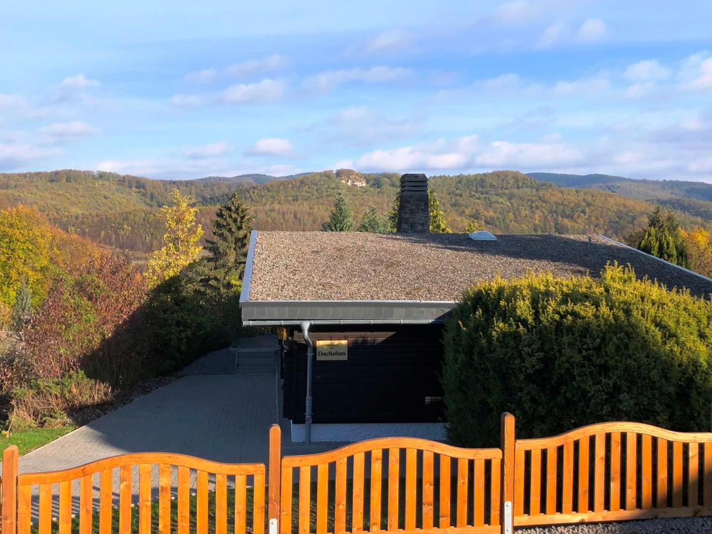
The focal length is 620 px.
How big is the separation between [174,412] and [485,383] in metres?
8.19

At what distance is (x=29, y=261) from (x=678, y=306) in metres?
43.7

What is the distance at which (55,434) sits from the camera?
11646mm

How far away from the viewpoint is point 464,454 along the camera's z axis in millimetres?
4942

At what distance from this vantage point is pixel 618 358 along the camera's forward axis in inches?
229

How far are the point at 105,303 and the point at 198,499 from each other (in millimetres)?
10840

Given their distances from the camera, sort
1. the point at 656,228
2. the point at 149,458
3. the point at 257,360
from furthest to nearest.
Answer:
the point at 656,228, the point at 257,360, the point at 149,458

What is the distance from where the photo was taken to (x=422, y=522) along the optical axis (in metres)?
5.00

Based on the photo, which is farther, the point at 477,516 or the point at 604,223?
the point at 604,223

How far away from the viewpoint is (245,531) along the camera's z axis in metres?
4.74

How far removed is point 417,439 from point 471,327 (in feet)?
7.91

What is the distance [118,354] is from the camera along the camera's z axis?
14801mm

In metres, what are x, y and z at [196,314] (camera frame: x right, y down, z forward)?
(-4.70, 1.40, 18.05)

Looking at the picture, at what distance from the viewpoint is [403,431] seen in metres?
9.83

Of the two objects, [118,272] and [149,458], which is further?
[118,272]

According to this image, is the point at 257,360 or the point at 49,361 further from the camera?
the point at 257,360

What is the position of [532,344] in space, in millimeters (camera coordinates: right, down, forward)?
(1740, 760, 6149)

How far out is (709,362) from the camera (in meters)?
5.80

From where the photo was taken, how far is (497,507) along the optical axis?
5056 mm

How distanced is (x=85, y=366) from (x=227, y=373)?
172 inches

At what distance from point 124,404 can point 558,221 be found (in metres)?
63.1

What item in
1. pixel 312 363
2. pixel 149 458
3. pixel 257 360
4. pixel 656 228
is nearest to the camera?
pixel 149 458

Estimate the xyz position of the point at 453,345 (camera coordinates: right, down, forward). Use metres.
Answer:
(1.15, 0.92, 7.33)
